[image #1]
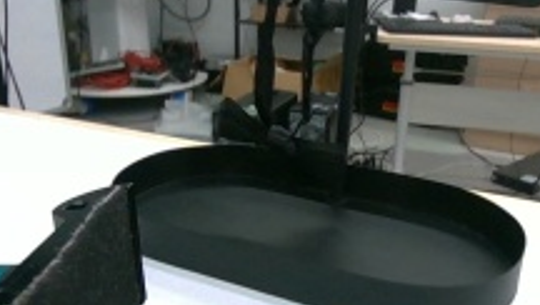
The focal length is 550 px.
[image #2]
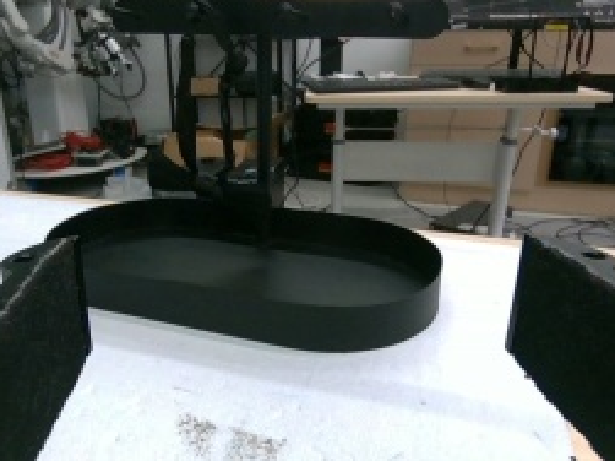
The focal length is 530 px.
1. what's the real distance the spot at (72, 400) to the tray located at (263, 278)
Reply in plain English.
Approximately 0.6 feet.
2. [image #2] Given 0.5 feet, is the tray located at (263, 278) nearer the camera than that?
No
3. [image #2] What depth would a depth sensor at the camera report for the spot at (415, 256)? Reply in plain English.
It's roughly 1.4 feet from the lens.
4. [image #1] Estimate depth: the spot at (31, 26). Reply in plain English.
The camera is 8.0 feet from the spot at (31, 26).
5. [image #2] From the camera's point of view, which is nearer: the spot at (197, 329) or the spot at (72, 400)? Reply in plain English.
The spot at (72, 400), I think.
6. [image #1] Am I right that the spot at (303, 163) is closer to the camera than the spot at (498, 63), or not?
Yes
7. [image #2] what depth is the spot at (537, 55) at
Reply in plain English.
6.2 feet.
